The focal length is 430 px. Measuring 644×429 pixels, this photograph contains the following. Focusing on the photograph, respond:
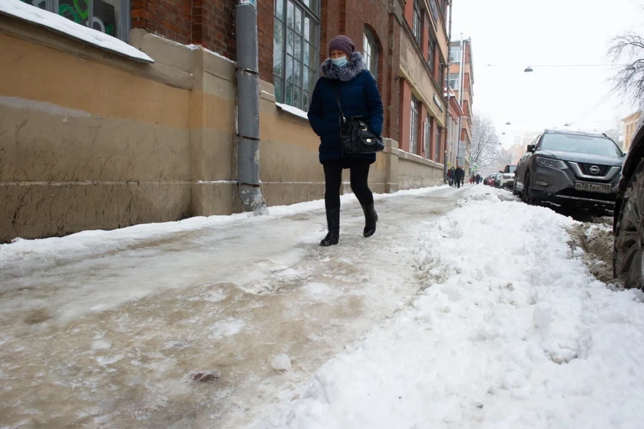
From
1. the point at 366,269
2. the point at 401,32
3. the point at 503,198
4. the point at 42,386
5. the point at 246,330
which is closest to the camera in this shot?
the point at 42,386

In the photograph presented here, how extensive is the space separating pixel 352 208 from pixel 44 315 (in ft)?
19.7

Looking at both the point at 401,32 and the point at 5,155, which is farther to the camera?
the point at 401,32

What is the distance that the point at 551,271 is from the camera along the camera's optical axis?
2537 millimetres

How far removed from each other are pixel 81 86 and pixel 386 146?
9.94m

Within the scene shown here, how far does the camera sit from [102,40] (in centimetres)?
388

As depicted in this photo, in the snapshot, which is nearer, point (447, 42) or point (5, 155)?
point (5, 155)

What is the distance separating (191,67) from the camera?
5.00m

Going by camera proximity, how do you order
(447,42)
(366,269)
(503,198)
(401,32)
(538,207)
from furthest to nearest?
(447,42) → (401,32) → (503,198) → (538,207) → (366,269)

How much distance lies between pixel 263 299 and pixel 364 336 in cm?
74

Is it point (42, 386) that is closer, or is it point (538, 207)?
point (42, 386)

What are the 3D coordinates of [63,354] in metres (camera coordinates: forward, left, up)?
(1.73, 1.04, -0.56)

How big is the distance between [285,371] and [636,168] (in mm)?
2137

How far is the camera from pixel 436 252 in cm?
332

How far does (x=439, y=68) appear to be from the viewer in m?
27.0

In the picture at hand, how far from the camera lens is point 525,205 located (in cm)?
606

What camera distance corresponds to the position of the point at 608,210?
7.51 metres

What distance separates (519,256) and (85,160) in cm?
362

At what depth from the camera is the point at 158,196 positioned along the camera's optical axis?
4559 mm

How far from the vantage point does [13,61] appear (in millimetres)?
3222

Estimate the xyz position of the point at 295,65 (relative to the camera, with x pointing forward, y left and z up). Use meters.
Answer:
(8.07, 0.50, 2.80)

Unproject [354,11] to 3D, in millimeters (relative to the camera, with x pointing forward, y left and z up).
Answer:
(9936, -742, 4675)

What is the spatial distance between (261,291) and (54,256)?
165 cm
